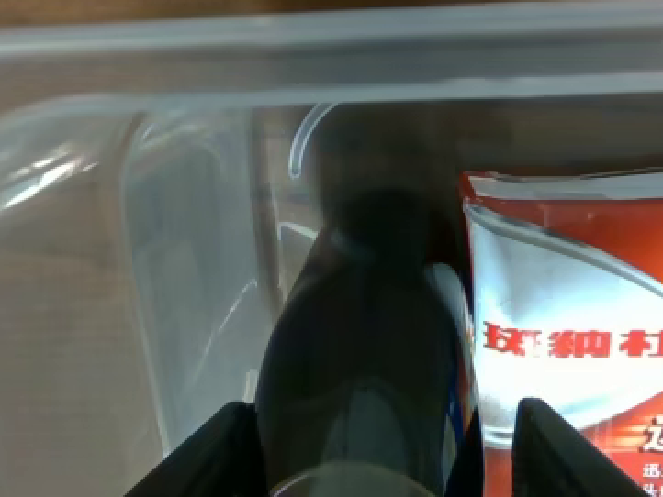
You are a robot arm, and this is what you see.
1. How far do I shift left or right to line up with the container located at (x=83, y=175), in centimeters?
Left by 6.9 cm.
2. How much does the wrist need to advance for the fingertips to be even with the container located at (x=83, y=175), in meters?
0.062 m.
